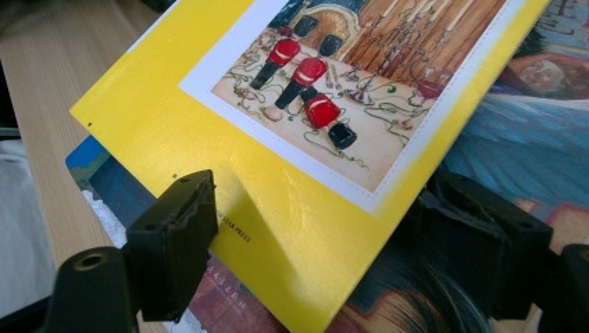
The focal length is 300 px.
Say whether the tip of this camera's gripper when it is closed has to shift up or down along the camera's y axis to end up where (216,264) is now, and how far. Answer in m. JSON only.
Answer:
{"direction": "down", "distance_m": 0.029}

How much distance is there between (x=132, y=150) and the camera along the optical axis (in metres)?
0.106

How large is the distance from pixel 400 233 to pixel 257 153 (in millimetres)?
55

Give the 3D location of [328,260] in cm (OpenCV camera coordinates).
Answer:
(0.9, 2.4, 7.7)

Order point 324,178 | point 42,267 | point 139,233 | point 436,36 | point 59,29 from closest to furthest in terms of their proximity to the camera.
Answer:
1. point 139,233
2. point 324,178
3. point 436,36
4. point 42,267
5. point 59,29

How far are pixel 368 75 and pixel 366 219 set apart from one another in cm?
5.7

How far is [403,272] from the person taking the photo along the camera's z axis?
0.098 metres

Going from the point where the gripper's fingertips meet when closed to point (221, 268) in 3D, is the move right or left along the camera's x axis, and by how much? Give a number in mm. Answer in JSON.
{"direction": "left", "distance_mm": 35}

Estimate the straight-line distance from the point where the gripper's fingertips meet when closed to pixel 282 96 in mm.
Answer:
36

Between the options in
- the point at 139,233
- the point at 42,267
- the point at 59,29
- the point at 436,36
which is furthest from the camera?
the point at 59,29

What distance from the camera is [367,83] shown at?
4.27 inches

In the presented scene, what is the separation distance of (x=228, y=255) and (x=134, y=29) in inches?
9.59

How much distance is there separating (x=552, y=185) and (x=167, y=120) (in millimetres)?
130

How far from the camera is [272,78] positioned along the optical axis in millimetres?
119

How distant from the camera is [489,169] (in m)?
0.103

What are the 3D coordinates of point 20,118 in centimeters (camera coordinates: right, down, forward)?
(-21.6, -3.8, 23.7)

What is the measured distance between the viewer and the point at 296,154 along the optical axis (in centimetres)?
9.2

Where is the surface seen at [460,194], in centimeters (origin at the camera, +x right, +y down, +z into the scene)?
(4.1, 0.7, 7.5)

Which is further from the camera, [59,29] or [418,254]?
[59,29]

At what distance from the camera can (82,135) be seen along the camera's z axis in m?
0.217

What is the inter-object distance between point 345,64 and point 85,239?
185 mm

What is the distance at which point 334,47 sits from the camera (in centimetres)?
11.9

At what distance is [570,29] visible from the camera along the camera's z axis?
0.372ft

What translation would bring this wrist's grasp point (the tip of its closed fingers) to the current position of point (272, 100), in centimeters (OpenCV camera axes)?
(-1.7, -3.2, 0.3)

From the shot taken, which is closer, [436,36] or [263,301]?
[263,301]

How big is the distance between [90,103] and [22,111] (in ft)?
0.571
